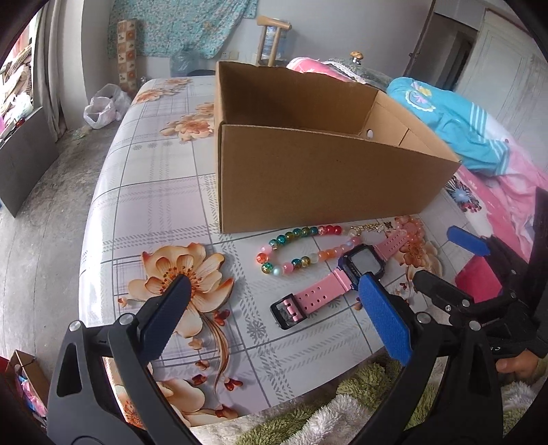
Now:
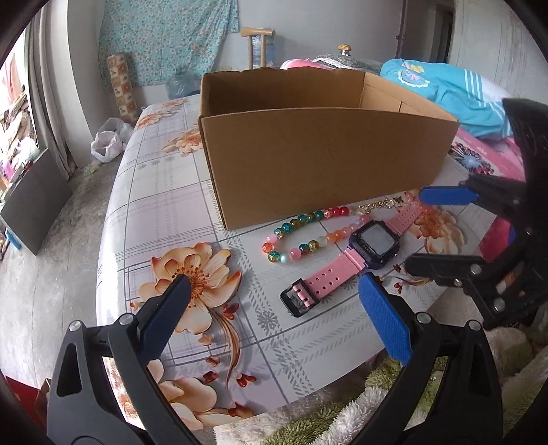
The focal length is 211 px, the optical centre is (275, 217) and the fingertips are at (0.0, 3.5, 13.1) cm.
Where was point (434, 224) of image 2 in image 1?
[417, 253]
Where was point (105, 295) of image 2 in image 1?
[89, 285]
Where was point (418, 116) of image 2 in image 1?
[426, 155]
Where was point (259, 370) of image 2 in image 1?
[246, 376]
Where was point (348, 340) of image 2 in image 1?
[328, 354]
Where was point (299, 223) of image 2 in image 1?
[294, 236]
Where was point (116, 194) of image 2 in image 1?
[108, 173]
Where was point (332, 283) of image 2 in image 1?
[320, 301]
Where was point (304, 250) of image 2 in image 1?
[297, 265]
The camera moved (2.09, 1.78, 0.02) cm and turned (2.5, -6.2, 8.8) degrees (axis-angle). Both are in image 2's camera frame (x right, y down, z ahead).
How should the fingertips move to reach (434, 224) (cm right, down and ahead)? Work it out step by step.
Match in image 1: (417, 253)
Lens distortion: too large to triangulate
Estimated depth: about 20.6 cm
Right of the camera: about 19.6 cm
Down from the camera: about 0.9 cm
From the fingertips = (right, down, depth) - fingertips = (19.6, 0.9, 20.6) - (0.0, 3.5, 13.1) = (19.6, -2.6, 7.5) cm
Between the fingers? no
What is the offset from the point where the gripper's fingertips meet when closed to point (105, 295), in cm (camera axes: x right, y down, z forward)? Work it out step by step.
Match in image 1: (89, 285)
Lens distortion: large, but it mostly cancels out here
With the camera's turn undone = (89, 285) rotated by (-2.5, 6.2, -8.8) degrees = (135, 314)
Shift in x = 135 - 105 = 30 px
Pixels from centre = 135 - 275 = -140 px
Depth = (focal length * move right - pixels from centre * move ahead) / shift = (211 * 2.09 - (-140) * 0.02) / 30 = (440.99 - (-2.8)) / 30 = 443.79 / 30 = 14.8 cm
Right of the camera: about -17.0 cm
Down from the camera: about 7.8 cm
From the fingertips = (right, down, depth) - fingertips = (-17.0, 7.8, 14.8) - (0.0, 3.5, 13.1) = (-17.0, 4.3, 1.7) cm
Between the fingers? no
